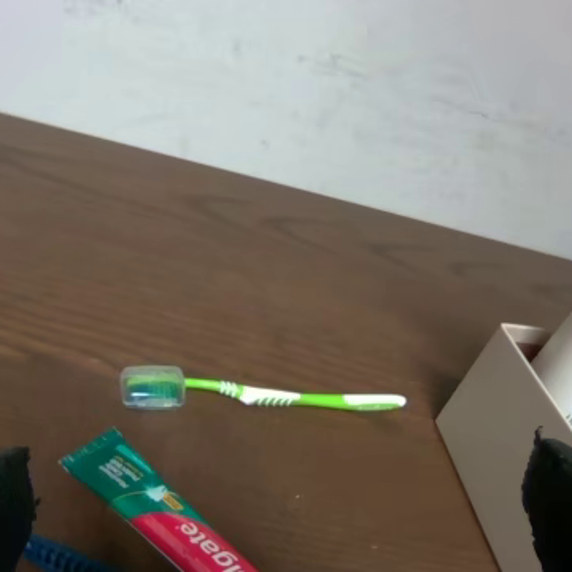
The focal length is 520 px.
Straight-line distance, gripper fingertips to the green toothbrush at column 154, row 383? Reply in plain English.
About 8.8 inches straight-line.

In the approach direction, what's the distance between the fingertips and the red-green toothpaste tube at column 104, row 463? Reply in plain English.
Approximately 4.8 inches.

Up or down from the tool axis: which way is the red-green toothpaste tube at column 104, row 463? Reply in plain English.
The gripper should go down.

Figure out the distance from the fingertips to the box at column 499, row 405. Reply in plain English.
Around 9.6 inches, I'd say.

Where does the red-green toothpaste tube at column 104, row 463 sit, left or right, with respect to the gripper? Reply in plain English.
Hmm, left.

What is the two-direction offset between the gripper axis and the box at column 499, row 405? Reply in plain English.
You'd move 5.2 inches to the right and 4.7 inches down.

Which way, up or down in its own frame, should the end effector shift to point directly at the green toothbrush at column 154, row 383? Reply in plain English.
It's down in the gripper's frame.

